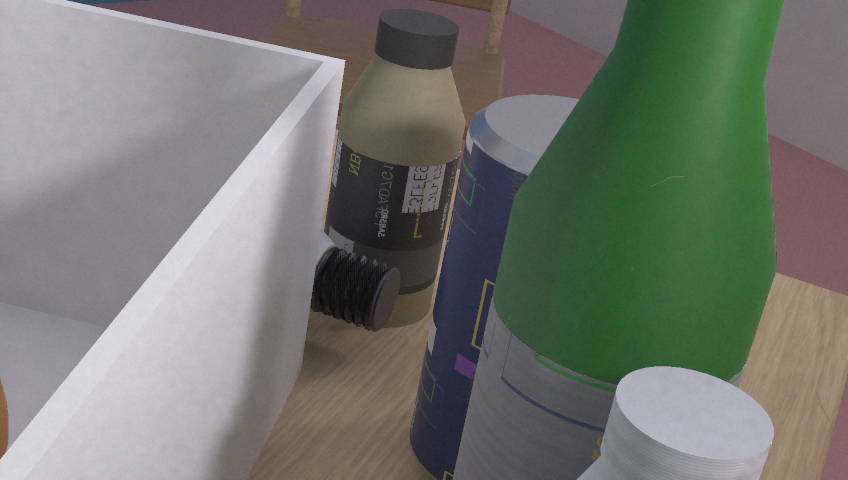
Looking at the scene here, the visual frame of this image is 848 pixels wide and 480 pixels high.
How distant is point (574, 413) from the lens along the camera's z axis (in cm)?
27.2

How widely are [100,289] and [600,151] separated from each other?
0.818ft

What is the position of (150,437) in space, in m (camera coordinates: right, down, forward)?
(-0.059, 0.043, 0.272)

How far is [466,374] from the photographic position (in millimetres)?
388

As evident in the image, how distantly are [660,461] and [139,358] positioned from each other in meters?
0.10

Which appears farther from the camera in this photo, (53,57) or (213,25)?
(213,25)

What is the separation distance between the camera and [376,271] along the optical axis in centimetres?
45.7

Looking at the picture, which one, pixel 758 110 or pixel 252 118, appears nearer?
pixel 758 110

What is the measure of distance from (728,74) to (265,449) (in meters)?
0.22

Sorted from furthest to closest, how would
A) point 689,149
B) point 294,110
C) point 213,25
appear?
point 213,25, point 294,110, point 689,149

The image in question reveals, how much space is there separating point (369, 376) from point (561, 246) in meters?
0.21

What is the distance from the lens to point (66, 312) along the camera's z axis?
460mm

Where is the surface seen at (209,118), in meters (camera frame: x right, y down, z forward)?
(-0.071, -0.040, 0.418)

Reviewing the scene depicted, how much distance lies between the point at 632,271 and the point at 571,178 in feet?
0.08

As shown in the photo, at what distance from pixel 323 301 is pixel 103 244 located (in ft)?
0.26

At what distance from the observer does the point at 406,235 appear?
480 mm

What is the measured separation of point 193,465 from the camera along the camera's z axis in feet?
1.05

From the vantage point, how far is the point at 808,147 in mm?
3554

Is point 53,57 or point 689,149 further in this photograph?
point 53,57

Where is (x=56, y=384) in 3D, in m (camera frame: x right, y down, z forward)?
(-0.123, 0.048, 0.424)

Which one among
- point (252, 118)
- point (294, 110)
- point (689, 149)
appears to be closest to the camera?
point (689, 149)

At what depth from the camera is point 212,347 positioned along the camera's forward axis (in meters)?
0.31

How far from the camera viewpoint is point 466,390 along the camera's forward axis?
39.0cm
